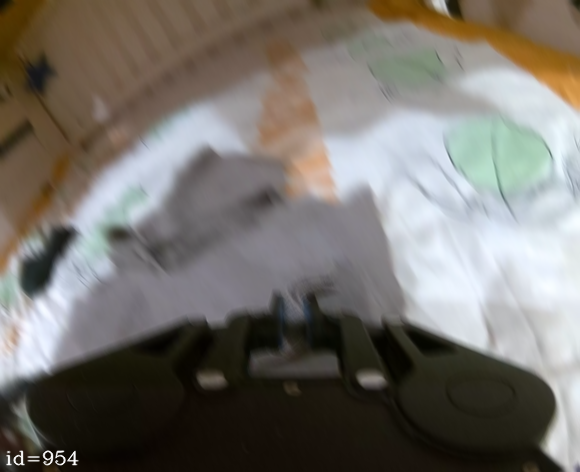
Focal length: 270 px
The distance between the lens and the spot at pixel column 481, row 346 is 11.0 centimeters.
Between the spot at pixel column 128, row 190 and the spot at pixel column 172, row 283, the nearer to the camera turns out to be the spot at pixel column 172, row 283.
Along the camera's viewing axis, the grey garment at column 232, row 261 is 22.8 centimeters out.
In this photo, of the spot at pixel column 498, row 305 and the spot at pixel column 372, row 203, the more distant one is the spot at pixel column 372, row 203.
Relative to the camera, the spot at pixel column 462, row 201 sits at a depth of 16.9 centimeters.
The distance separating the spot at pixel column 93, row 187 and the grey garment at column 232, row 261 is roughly 88.9 centimeters.
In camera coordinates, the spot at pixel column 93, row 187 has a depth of 77.0 centimeters.
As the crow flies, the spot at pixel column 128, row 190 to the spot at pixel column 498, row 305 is 71.6 centimeters.
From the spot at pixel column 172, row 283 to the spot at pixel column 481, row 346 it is 25.8 centimeters.
